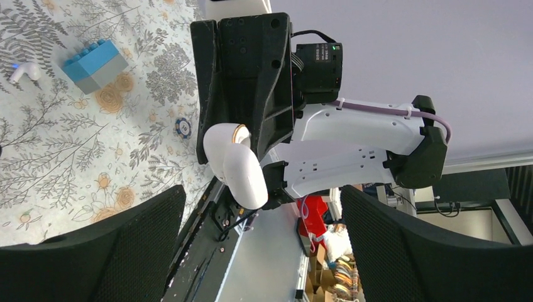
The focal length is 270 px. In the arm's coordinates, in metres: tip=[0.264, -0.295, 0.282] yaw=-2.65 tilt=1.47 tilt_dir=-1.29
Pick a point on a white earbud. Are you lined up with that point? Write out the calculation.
White earbud: pixel (28, 68)
Spot straight below the gripper: (8, 228)
Error right in the image ~ -0.046 m, ignoring height (the point only appears right of the landing spot because of the viewpoint)
Error up in the image ~ 0.156 m
Image right, in the arm's axes = (cos(yaw), sin(yaw)) = (cos(-2.65), sin(-2.65)) = (-0.882, -0.472)
Image up, in the arm's axes = (-sin(yaw), cos(yaw)) = (0.472, -0.882)
Move = error right * image right + error up * image up = -0.046 * (-0.882, -0.472) + 0.156 * (0.472, -0.882) = (0.114, -0.116) m
New position = tip + move = (0.264, -0.295) + (0.114, -0.116) = (0.378, -0.411) m
Distance to move = sqrt(0.114**2 + (-0.116)**2) = 0.163 m
Lined up (within 0.02 m)? 0.163 >= 0.02, so no
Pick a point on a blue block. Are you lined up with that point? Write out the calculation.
Blue block: pixel (82, 65)
Spot straight below the gripper: (8, 228)
Error right in the image ~ -0.011 m, ignoring height (the point only appears right of the landing spot because of the viewpoint)
Error up in the image ~ 0.183 m
Image right, in the arm's axes = (cos(yaw), sin(yaw)) = (cos(-2.65), sin(-2.65)) = (-0.882, -0.472)
Image up, in the arm's axes = (-sin(yaw), cos(yaw)) = (0.472, -0.882)
Move = error right * image right + error up * image up = -0.011 * (-0.882, -0.472) + 0.183 * (0.472, -0.882) = (0.096, -0.156) m
New position = tip + move = (0.264, -0.295) + (0.096, -0.156) = (0.360, -0.451) m
Distance to move = sqrt(0.096**2 + (-0.156)**2) = 0.183 m
Lined up (within 0.02 m)? 0.183 >= 0.02, so no
